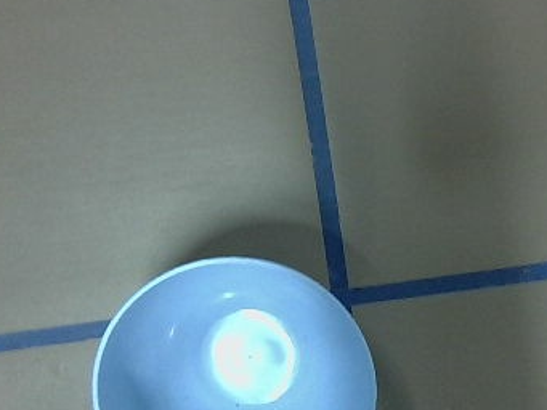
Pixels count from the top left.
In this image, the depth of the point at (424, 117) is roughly 41.1 centimeters.
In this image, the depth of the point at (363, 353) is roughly 38.5 centimeters.
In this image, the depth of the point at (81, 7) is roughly 42.1 centimeters.
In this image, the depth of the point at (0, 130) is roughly 43.8 centimeters.
